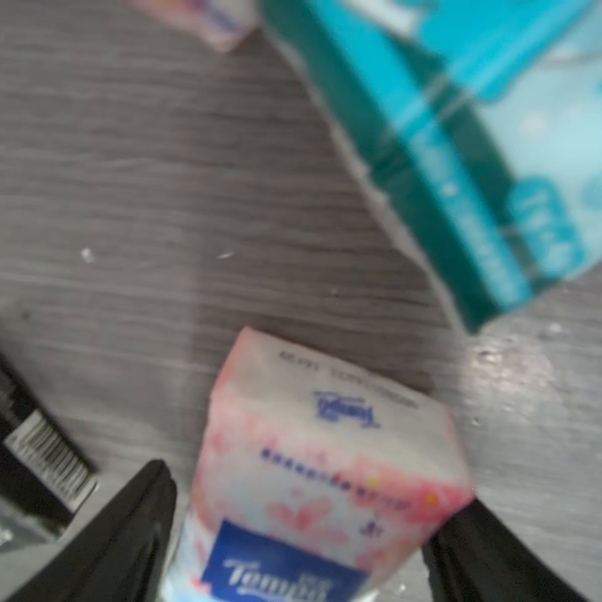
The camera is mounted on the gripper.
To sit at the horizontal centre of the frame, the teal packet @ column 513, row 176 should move left.
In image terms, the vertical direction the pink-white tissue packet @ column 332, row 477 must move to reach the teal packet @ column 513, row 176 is up.
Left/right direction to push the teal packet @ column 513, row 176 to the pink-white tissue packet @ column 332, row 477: left.
